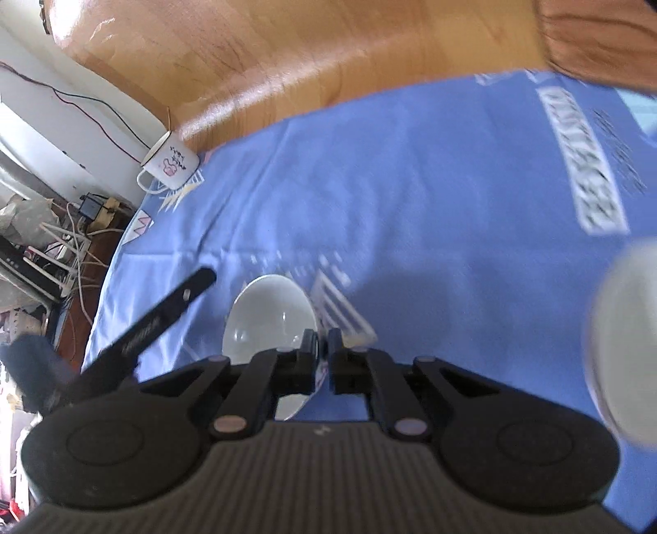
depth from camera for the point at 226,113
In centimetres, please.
about 50.3 centimetres
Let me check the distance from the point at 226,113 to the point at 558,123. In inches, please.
about 20.5 inches
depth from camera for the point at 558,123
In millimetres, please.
about 181 millimetres
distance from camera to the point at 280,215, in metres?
about 0.304 metres
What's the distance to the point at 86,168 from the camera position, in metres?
about 0.567 metres
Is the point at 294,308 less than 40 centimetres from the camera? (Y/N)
Y
